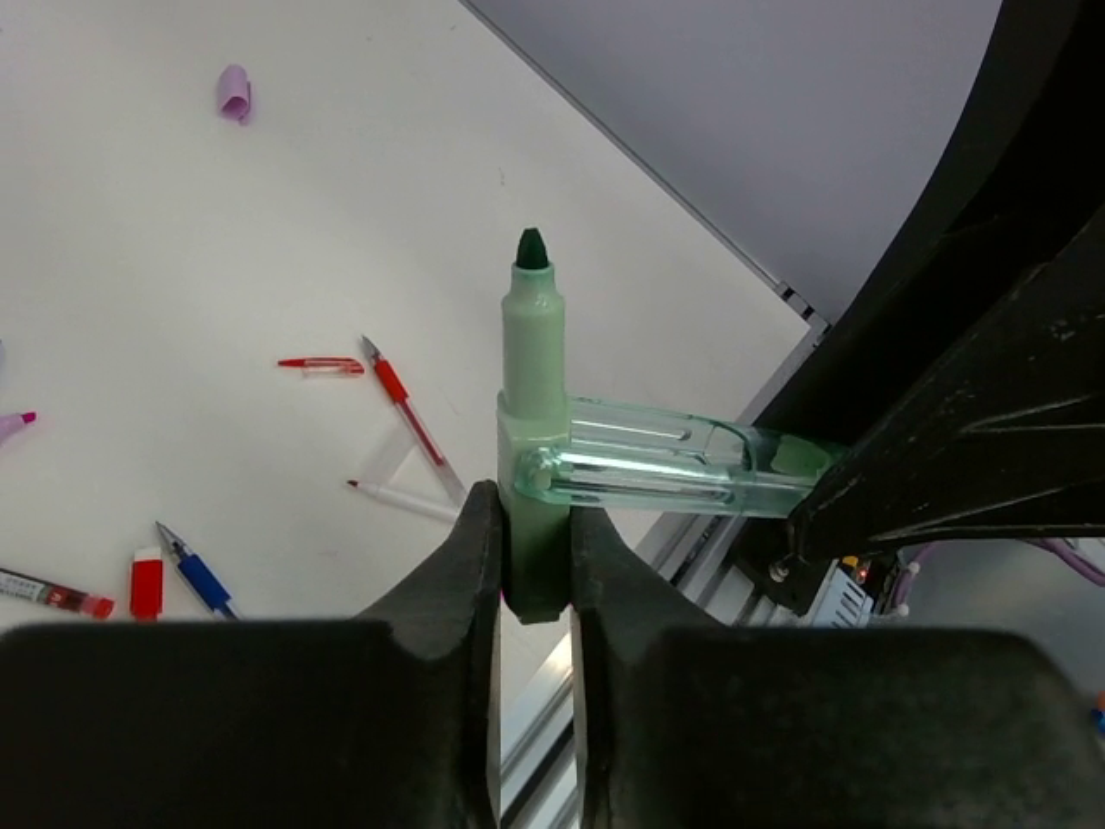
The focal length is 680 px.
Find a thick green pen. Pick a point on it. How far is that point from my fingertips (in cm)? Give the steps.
Where the fingertips would meet: pixel (546, 508), depth ≈ 14.9 cm
Thick green pen: pixel (536, 418), depth ≈ 11.8 cm
Ahead = object depth − fingertip depth = 11.8 − 14.9 = -3.1 cm
Right of the fingertips ≈ -0.1 cm
Down from the fingertips ≈ -2.0 cm
Straight-line distance = √(ahead² + right² + down²) = √((-3.1)² + (-0.1)² + (-2.0)²) = 3.7 cm
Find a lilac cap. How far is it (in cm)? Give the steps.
Position in the image: (235, 90)
Edges: (234, 64), (234, 120)
Size in the image = 120 − 64 = 56 px
Actual size ≈ 4.1 cm
Distance from the camera = focal length × actual size ÷ size in the image = 680 × 4.1 ÷ 56 = 49.8 cm
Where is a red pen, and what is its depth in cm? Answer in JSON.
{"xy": [377, 363], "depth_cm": 43.7}
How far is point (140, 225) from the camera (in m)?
0.422
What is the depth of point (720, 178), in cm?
76.4
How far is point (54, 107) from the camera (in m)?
0.440
